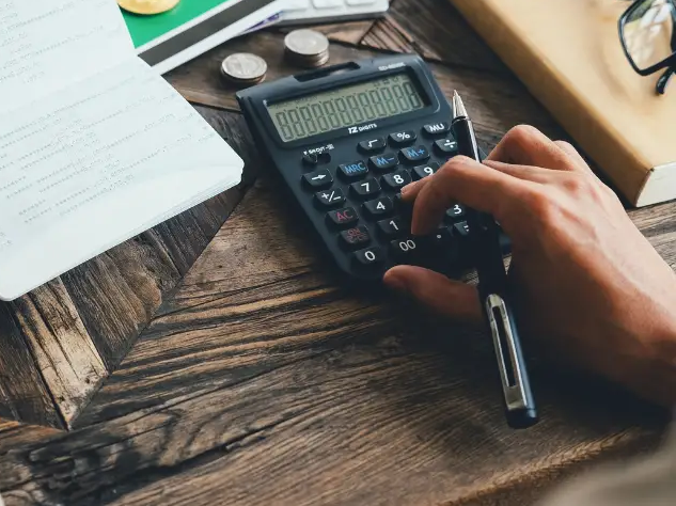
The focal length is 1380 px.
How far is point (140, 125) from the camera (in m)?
0.628
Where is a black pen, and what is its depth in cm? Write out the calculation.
Pixel: (496, 289)
Endpoints: (454, 91), (524, 427)
Apparent size = √((524 − 454)² + (427 − 91)²) = 343 px
Real size ≈ 14.1 cm
Depth = focal length × real size ÷ apparent size = 1380 × 14.1 ÷ 343 = 56.7 cm
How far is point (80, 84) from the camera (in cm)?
63.6
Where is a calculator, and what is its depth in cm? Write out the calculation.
Pixel: (361, 159)
Endpoints: (308, 74), (449, 272)
Apparent size = √((449 − 308)² + (272 − 74)²) = 243 px
Real size ≈ 11.1 cm
Depth = focal length × real size ÷ apparent size = 1380 × 11.1 ÷ 243 = 63.0 cm
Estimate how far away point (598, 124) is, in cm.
65.7
